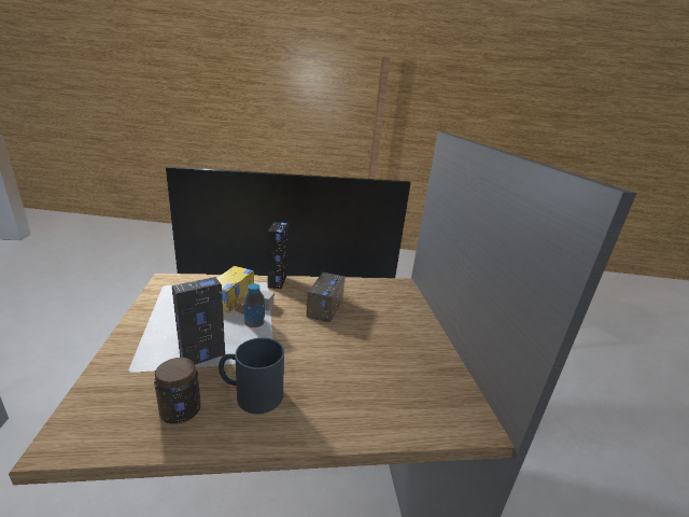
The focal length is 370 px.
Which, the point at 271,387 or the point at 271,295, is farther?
the point at 271,295

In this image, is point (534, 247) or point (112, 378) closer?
point (534, 247)

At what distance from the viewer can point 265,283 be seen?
115.3cm

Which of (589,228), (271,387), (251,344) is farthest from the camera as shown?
(251,344)

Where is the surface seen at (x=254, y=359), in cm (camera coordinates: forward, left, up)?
(75.0, 18.1, -20.3)

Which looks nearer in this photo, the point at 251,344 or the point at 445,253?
the point at 251,344

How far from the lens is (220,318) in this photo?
796 millimetres

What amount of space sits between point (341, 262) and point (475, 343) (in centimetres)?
73.8

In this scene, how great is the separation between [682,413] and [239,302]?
231.3cm

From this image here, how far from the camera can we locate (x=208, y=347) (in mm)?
807

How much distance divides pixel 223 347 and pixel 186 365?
0.555ft

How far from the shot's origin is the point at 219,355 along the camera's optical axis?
0.83 m

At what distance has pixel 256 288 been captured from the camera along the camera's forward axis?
3.007 ft

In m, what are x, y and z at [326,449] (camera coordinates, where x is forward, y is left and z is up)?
(0.645, 0.031, -0.331)

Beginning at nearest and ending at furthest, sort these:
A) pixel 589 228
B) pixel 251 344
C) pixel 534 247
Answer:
pixel 589 228
pixel 534 247
pixel 251 344

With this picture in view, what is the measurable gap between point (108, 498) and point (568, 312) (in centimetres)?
155.8

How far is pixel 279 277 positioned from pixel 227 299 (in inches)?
7.28

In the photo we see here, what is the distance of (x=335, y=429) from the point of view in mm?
685

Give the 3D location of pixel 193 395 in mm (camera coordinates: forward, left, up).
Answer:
(658, 268, -243)

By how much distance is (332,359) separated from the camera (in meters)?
0.86

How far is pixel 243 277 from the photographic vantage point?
1.04m

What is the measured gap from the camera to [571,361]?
222.0cm

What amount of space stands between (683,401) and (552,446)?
3.130 ft
